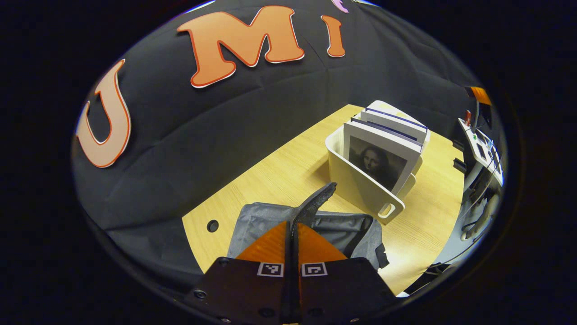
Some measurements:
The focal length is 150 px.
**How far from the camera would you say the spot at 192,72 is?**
about 21.9 centimetres

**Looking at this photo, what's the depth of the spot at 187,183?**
about 41.9 centimetres

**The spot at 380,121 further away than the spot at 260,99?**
nope

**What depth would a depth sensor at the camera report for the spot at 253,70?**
about 32.8 centimetres

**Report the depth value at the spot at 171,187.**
about 37.8 centimetres

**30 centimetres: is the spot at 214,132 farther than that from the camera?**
yep

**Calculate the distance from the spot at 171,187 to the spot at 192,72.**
about 41.4 centimetres

